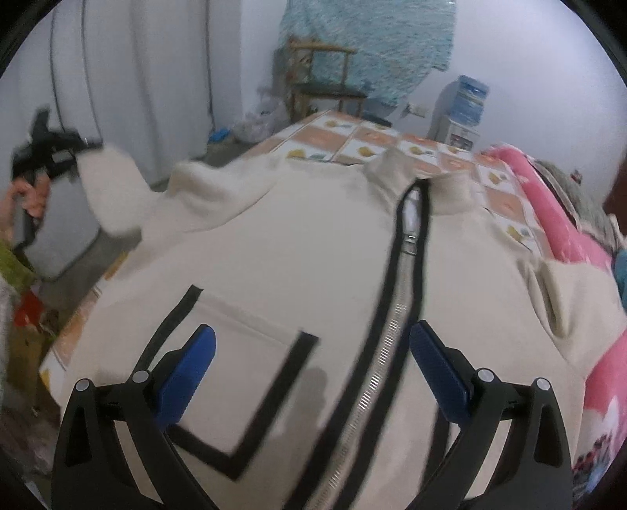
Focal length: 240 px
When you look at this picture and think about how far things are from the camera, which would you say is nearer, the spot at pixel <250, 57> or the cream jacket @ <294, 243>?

The closer one is the cream jacket @ <294, 243>.

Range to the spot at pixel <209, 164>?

1.29 meters or so.

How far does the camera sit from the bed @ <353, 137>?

I'd say 0.46 meters.

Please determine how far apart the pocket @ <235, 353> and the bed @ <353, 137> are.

Around 0.46 meters, point to point.

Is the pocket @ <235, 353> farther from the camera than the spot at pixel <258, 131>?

Nope

